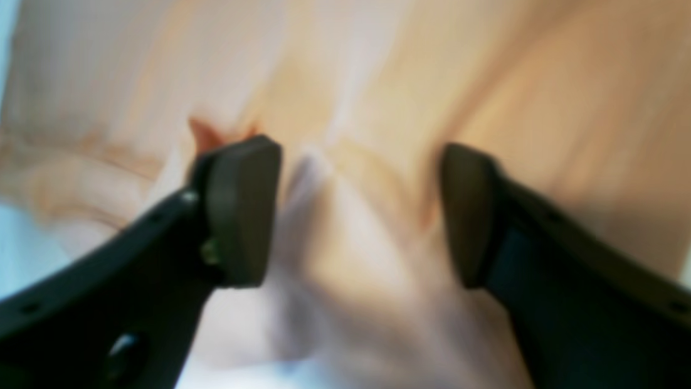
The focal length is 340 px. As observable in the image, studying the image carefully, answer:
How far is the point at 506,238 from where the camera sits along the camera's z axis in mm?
80

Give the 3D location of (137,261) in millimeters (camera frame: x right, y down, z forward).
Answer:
(-40, 13, 67)

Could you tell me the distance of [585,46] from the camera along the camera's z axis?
111mm

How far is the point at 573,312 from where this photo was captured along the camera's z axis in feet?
0.21

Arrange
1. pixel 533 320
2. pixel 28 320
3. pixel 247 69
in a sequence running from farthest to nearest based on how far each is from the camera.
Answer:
1. pixel 247 69
2. pixel 533 320
3. pixel 28 320

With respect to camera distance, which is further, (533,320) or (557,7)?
(557,7)

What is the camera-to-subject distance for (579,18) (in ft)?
0.36

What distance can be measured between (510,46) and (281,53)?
106mm

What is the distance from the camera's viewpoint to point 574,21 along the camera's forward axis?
112 millimetres

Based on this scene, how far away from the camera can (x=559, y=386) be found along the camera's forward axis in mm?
69

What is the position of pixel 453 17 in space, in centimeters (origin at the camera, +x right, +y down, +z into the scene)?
(4.1, -6.7, 12.7)

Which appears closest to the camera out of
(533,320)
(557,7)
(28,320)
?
(28,320)

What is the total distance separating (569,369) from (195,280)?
8.3 cm

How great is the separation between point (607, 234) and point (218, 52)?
0.667 ft

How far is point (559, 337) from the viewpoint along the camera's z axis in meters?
0.07

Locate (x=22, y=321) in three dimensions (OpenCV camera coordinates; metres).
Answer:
(-0.045, 0.018, 0.049)

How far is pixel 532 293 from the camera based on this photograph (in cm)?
7.3

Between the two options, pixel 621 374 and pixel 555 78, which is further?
pixel 555 78

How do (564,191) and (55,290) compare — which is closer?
(55,290)

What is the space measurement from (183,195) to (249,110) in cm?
10.9

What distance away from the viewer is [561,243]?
0.213 feet

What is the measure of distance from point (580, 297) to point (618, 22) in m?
0.10

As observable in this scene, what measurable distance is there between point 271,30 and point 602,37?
143 mm
